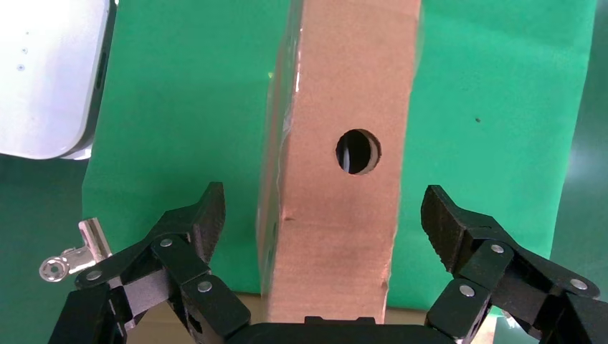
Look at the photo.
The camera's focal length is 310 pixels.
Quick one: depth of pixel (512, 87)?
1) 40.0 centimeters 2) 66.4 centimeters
1)
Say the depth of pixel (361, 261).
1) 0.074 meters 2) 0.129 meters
2)
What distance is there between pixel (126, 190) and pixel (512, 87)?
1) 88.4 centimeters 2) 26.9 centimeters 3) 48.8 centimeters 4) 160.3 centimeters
3)
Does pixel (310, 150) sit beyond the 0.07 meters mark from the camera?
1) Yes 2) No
1)
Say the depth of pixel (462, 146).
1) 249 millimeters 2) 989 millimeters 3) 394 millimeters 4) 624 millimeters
3)
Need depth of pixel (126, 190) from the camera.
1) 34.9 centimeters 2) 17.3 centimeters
1)
